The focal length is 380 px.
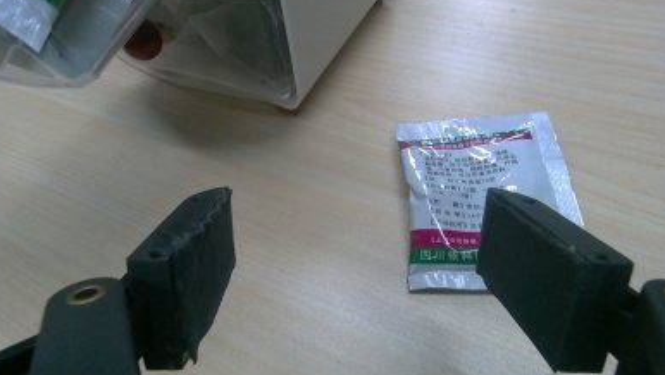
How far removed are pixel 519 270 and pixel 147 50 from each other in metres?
0.162

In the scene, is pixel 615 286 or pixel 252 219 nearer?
pixel 615 286

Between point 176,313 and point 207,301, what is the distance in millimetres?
12

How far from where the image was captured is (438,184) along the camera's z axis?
0.160m

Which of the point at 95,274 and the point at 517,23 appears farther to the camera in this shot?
the point at 517,23

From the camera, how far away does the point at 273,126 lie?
0.200 m

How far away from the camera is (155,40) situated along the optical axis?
0.160m

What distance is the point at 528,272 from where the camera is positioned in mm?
80

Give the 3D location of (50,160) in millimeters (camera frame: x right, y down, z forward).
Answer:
(-153, -15, 198)

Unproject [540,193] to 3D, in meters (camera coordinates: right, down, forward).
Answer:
(0.085, 0.002, 0.156)

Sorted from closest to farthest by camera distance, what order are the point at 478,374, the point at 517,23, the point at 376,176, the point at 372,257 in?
the point at 478,374 < the point at 372,257 < the point at 376,176 < the point at 517,23

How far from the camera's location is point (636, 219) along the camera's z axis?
15.4 centimetres

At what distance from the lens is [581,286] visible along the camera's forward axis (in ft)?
0.217

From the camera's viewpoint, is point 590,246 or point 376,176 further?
point 376,176

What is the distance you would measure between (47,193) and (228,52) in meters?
0.120

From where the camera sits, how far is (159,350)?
0.221 feet

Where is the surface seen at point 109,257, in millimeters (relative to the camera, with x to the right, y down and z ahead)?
(-98, 31, 161)

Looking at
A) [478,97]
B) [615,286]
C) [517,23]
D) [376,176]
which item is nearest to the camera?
[615,286]

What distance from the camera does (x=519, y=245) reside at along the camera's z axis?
0.271ft

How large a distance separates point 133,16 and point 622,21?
270 millimetres

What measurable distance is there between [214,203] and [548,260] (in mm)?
71

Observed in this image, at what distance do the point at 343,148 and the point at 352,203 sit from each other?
3.3 centimetres

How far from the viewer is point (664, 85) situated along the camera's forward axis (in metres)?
0.196
